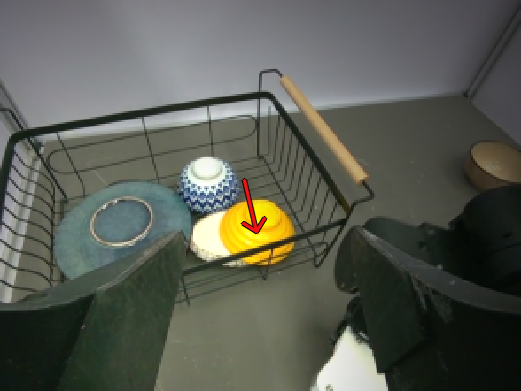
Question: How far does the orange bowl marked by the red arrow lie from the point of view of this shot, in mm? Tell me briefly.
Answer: Approximately 484 millimeters.

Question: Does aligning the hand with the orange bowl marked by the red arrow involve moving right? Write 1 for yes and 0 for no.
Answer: 0

